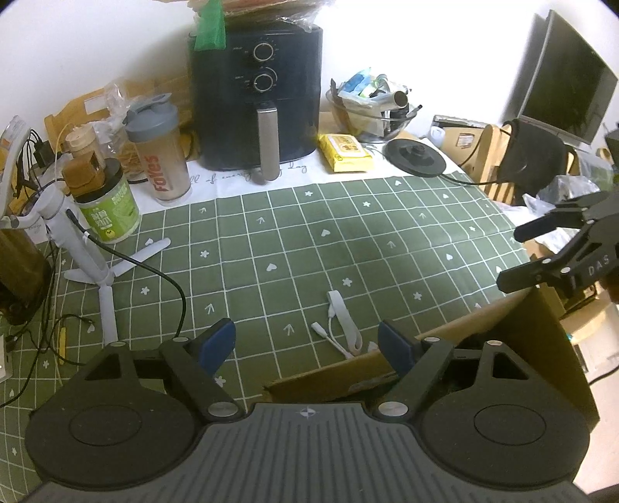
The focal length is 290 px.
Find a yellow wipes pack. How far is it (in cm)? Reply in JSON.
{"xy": [344, 153], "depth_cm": 55.0}
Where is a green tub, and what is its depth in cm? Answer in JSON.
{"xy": [106, 211], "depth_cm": 37.1}
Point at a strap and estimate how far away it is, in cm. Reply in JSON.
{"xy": [349, 329], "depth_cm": 36.0}
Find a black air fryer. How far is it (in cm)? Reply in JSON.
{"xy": [257, 93], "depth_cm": 41.9}
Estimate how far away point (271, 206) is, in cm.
49.5
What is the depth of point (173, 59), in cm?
58.9
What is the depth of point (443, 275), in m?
0.424
